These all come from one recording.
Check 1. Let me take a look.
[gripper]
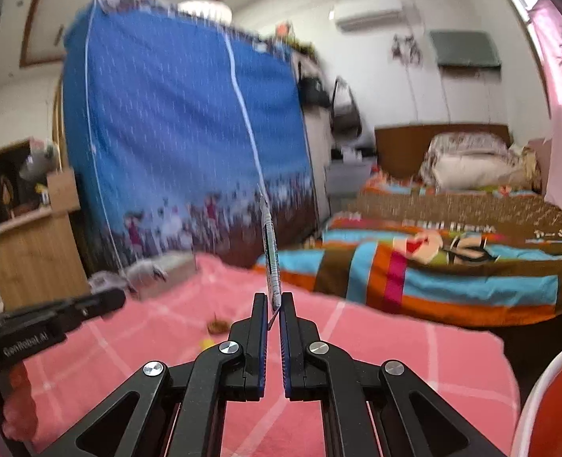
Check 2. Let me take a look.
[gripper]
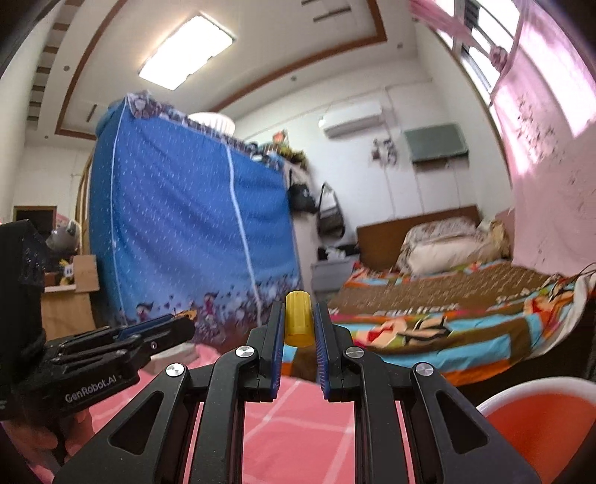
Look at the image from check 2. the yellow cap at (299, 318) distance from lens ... 113 millimeters
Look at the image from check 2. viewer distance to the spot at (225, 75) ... 2416 millimeters
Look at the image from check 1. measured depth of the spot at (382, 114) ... 2119 millimeters
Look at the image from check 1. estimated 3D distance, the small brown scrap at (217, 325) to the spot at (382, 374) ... 213 millimeters
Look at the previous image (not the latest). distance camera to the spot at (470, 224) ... 744 millimeters
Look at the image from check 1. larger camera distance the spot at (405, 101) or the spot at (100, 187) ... the spot at (405, 101)
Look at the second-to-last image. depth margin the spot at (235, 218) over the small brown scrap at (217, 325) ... 868 millimeters
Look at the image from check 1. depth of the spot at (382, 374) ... 63 millimeters
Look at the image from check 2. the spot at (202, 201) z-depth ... 1133 millimeters
